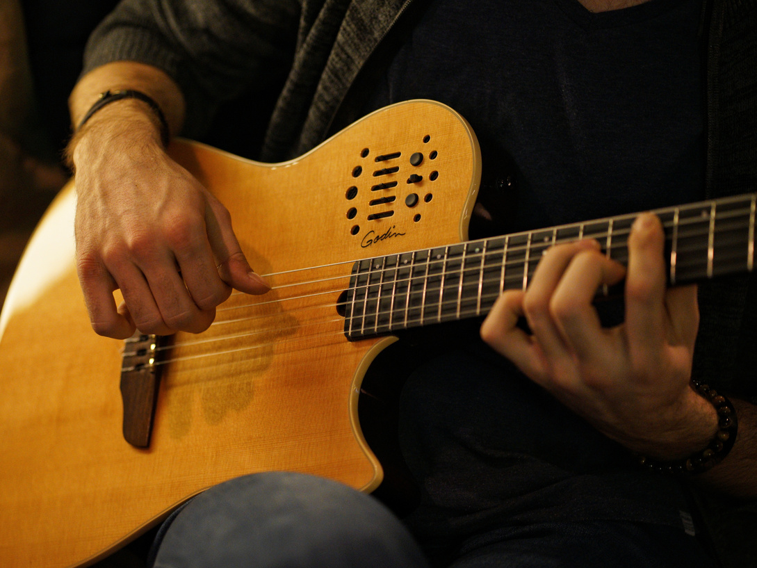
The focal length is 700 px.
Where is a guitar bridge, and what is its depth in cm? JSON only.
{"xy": [138, 388], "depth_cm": 57.6}
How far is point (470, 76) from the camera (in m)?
0.588
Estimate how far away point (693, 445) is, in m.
0.502
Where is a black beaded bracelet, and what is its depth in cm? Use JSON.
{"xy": [714, 445], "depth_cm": 50.2}
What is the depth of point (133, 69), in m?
0.732
